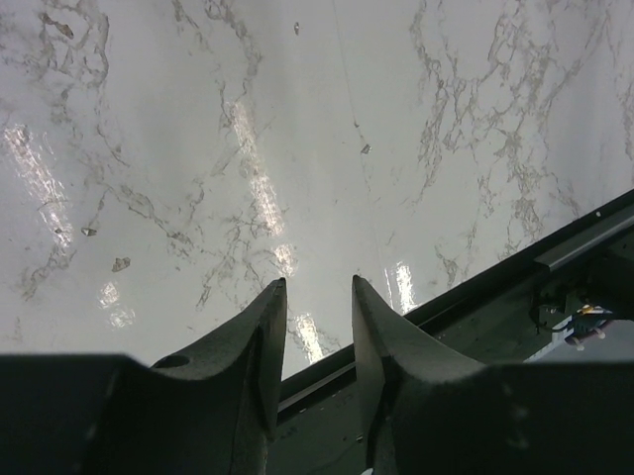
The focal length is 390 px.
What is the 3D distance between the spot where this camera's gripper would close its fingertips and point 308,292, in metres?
0.14

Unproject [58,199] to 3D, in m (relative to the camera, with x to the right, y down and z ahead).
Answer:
(-0.136, -0.020, 0.198)

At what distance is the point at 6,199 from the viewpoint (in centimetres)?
18.9

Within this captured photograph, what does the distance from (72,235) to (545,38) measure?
372mm

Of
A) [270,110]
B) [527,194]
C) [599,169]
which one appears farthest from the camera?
[599,169]

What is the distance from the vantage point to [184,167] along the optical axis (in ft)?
0.73

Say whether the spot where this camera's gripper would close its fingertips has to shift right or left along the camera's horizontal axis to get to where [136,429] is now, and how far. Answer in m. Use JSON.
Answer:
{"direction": "left", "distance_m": 0.017}

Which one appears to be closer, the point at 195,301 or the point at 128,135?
the point at 128,135

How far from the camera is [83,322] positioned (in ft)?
0.73

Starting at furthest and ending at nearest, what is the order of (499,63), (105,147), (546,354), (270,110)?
(546,354), (499,63), (270,110), (105,147)

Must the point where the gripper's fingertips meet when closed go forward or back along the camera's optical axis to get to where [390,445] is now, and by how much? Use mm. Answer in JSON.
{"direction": "back", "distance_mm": 81}

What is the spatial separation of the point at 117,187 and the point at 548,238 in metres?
0.41

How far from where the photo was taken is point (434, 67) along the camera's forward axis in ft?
0.90

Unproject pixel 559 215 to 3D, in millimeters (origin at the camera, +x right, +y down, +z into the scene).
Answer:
(247, -25, 402)

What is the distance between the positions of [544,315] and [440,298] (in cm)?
16.0

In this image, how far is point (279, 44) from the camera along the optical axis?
0.22m

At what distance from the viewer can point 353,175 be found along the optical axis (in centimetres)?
27.4

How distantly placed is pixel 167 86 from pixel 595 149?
41.0 centimetres

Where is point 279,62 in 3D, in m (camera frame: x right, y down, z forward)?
(-0.025, -0.103, 0.227)

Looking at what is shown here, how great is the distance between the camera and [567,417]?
0.03 m

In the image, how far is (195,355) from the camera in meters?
0.08

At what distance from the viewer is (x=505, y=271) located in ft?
1.32

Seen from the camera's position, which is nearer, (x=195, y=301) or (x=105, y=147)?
(x=105, y=147)

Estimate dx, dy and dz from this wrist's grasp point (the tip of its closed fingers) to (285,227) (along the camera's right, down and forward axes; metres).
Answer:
(-0.023, -0.027, 0.114)

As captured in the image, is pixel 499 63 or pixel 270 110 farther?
pixel 499 63

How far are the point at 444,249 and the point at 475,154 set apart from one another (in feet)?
0.28

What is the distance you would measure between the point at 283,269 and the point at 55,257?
134 millimetres
